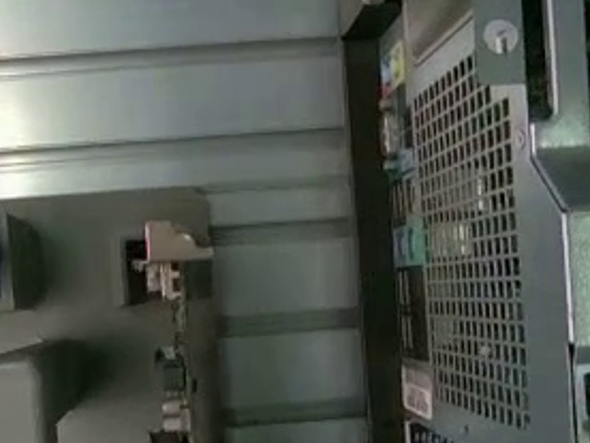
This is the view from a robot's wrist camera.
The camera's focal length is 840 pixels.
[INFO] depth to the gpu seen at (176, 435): 29.0 cm
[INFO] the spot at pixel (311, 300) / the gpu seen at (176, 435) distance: 10.4 cm
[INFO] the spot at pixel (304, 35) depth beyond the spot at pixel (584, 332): 16.9 cm
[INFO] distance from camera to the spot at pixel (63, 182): 36.4 cm
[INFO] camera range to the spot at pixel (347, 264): 37.6 cm
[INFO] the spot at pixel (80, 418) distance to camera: 35.1 cm
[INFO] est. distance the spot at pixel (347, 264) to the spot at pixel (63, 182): 13.0 cm
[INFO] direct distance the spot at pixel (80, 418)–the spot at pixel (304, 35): 19.4 cm
